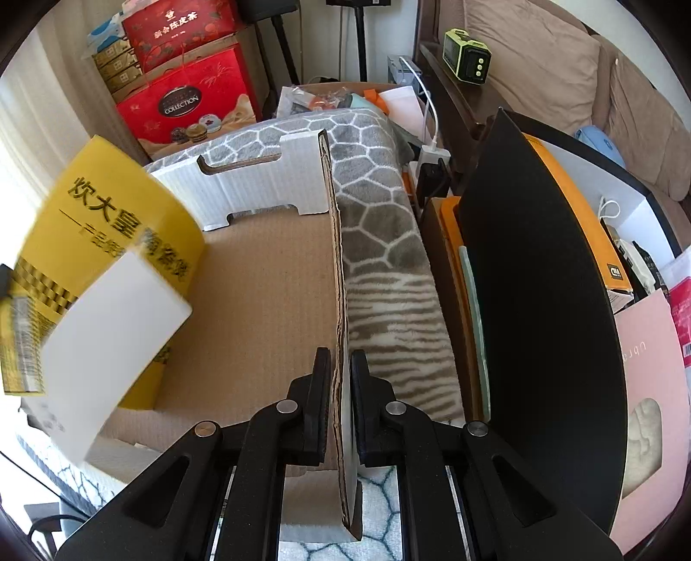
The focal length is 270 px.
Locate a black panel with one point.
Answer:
(540,281)

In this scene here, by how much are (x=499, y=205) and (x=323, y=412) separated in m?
0.169

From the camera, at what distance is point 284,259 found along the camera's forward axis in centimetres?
16.3

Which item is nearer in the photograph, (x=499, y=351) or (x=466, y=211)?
(x=499, y=351)

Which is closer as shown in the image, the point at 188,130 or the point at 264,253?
the point at 264,253

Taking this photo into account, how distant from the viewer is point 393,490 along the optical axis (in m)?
0.105

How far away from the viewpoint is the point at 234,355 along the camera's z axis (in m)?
0.138

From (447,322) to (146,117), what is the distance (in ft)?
2.422

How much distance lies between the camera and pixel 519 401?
12.2cm

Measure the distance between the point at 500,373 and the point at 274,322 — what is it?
0.491 feet

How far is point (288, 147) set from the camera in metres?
0.129

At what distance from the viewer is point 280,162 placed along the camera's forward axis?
0.137 metres

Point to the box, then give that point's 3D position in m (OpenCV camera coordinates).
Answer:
(268, 311), at (-0.040, 0.014, 0.149)

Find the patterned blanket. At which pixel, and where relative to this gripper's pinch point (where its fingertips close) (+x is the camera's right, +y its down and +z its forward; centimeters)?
(380, 242), offset (2.6, -6.6, 4.1)

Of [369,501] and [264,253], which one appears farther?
[264,253]

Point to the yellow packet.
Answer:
(104, 259)

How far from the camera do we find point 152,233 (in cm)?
11.9

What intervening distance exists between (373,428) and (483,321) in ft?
0.479

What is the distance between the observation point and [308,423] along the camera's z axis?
0.074 meters

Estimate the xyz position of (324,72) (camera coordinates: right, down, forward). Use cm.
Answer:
(-4.9, -76.7, 72.0)

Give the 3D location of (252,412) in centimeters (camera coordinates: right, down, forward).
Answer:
(-4.5, 6.6, 12.4)
